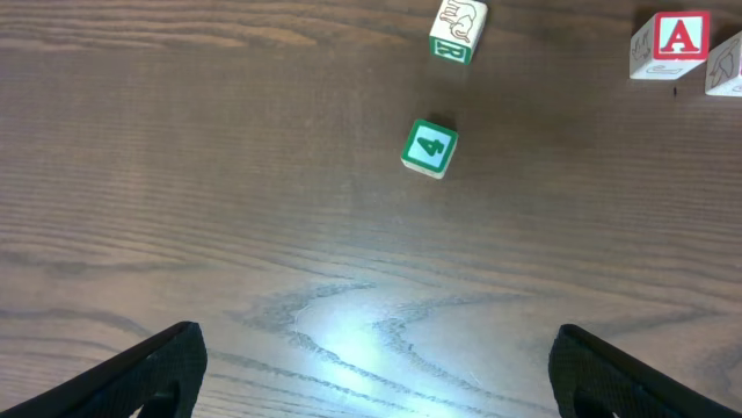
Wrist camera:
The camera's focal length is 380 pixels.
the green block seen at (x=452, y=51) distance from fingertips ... 228 millimetres.
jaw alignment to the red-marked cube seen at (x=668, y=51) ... 178 millimetres right and 59 millimetres up.
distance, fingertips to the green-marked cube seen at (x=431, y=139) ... 176 millimetres.
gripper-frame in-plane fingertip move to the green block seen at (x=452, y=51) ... 55 millimetres right and 56 millimetres up.
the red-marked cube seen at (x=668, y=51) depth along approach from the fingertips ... 174 millimetres.
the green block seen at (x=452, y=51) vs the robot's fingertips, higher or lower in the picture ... Higher.
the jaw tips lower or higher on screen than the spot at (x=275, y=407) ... Higher.
